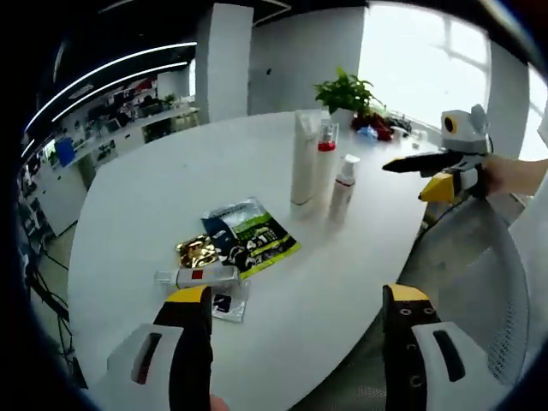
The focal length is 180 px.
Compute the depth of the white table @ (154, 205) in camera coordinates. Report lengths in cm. approx. 32.8 cm
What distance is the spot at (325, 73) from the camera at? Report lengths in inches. approx. 78.1 in
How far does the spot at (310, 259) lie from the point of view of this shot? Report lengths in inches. approx. 10.3 in
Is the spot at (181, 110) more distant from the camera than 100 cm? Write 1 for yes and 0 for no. 1
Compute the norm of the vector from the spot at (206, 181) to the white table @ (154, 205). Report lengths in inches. approx. 5.8 in
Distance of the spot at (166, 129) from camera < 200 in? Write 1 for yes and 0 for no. 1
